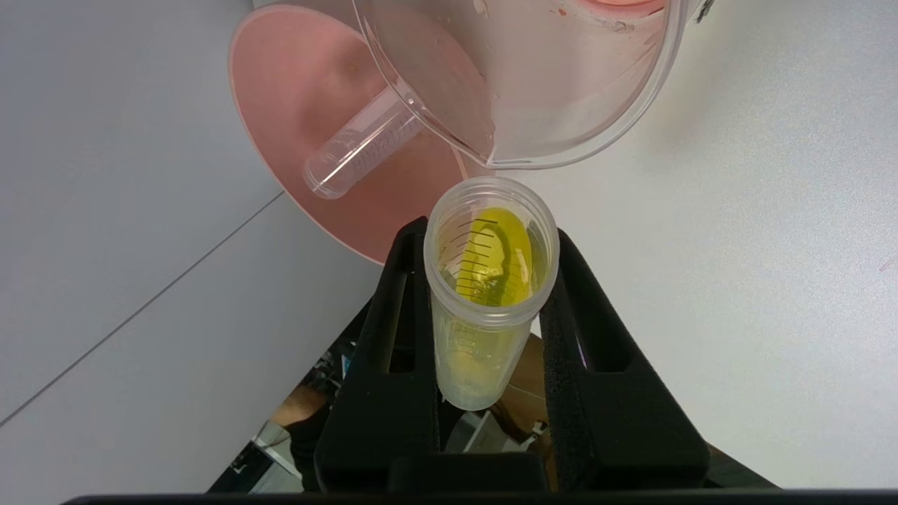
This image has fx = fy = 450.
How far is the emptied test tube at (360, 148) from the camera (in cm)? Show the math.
True span ≈ 2.7 cm
Edges: (342, 129), (376, 165)
Apparent span = sqrt((376 - 342)^2 + (165 - 129)^2) = 50 px
Depth = focal length * true span / apparent span = 450 * 2.7 / 50 = 24.3 cm
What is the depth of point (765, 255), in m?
0.224
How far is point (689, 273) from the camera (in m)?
0.258
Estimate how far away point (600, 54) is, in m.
0.201
